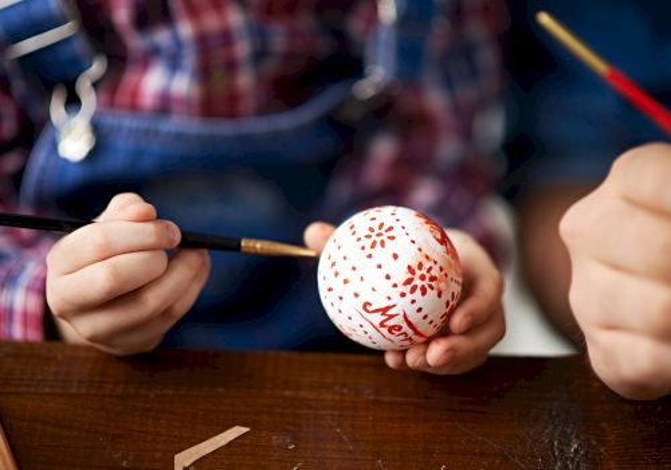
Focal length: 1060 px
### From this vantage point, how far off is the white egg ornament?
Approximately 42.0 cm.

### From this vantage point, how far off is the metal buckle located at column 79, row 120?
Approximately 59.1 cm.

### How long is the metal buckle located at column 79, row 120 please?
Approximately 6.0 cm.

